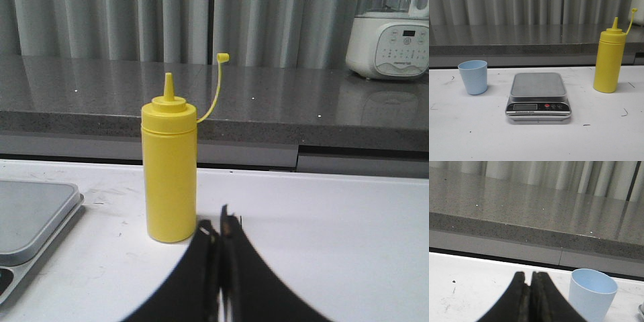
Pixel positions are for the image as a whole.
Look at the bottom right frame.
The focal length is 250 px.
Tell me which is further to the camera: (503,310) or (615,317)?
(615,317)

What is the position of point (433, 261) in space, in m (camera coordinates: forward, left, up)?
(0.546, 0.222, -0.042)

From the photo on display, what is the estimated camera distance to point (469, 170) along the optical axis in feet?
3.769

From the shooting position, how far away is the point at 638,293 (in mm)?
572

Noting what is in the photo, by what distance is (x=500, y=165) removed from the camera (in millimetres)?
1126

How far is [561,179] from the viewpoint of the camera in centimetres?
116.5

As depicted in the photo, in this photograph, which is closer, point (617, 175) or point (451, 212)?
point (451, 212)

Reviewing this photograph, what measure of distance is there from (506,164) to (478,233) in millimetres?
661

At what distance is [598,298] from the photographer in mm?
384

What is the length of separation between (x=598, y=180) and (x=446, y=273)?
0.902 metres

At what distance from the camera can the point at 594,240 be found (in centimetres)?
58.9

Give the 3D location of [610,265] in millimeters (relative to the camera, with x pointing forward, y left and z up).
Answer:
(627, -183, -60)

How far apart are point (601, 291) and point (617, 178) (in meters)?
0.889

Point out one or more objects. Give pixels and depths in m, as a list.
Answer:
- cup (591,295): 0.383 m

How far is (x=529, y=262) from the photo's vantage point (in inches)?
24.30

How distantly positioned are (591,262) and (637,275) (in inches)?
4.94

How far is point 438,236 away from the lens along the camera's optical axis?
579 millimetres

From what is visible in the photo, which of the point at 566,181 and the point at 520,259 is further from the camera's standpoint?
the point at 566,181
